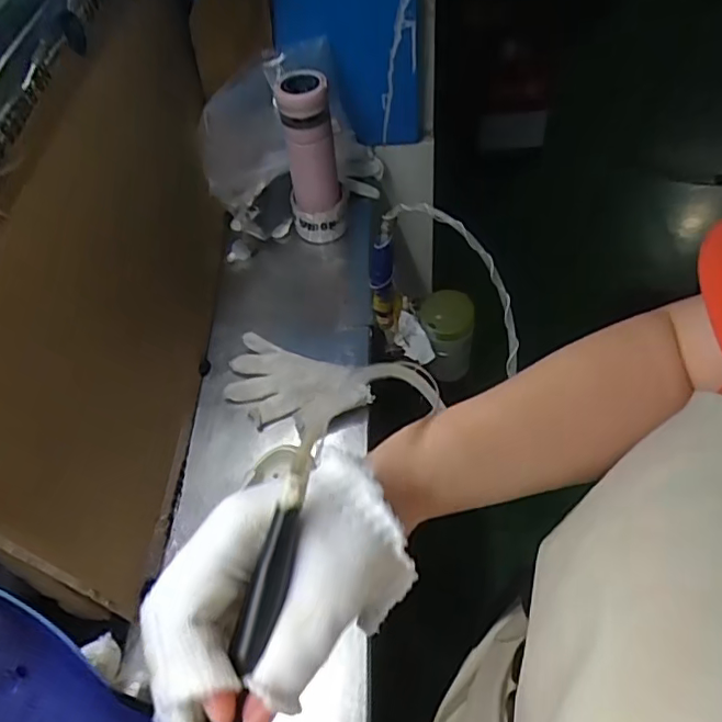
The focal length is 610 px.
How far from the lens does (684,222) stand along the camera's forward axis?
2.250 m

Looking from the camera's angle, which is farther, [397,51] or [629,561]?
[397,51]

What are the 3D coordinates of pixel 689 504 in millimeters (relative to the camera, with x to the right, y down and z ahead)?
(113, 49, 211)

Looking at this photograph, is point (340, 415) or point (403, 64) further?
point (403, 64)

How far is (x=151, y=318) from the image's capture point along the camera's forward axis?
80.6 centimetres

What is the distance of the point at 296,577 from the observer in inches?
9.48

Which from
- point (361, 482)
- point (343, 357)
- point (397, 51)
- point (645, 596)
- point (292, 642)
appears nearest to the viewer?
point (645, 596)

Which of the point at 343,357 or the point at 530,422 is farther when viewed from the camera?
the point at 343,357

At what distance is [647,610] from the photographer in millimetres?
207

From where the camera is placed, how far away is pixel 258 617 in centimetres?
23.9

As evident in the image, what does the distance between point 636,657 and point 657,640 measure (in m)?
0.010

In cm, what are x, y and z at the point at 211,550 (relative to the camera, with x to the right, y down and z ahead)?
(-6.0, 7.6, 24.5)

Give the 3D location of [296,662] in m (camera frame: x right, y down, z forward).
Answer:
(-0.024, 0.114, 0.232)

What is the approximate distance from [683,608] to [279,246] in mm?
826

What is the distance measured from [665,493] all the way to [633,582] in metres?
0.034

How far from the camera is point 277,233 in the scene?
0.950 metres

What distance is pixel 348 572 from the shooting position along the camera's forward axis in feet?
0.800

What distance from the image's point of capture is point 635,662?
204mm

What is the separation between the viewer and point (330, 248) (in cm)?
94.3

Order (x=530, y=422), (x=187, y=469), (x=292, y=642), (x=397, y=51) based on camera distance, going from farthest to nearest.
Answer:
1. (x=397, y=51)
2. (x=187, y=469)
3. (x=530, y=422)
4. (x=292, y=642)

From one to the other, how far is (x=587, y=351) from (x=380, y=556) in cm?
16.2

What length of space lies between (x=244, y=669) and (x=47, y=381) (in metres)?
0.714

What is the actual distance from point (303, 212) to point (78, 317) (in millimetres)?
345
